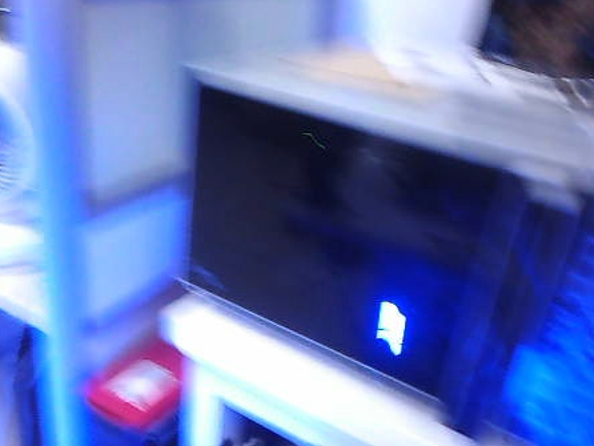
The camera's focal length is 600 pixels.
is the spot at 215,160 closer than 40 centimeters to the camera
no
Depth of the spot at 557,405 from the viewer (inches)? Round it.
It's 19 inches away.
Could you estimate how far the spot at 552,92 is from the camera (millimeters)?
Approximately 619 millimeters.
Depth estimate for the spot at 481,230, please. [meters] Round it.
Roughly 0.46 meters from the viewpoint.
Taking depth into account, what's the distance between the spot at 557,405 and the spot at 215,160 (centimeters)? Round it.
Around 37 centimeters.
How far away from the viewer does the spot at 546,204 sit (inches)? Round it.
That's 16 inches.
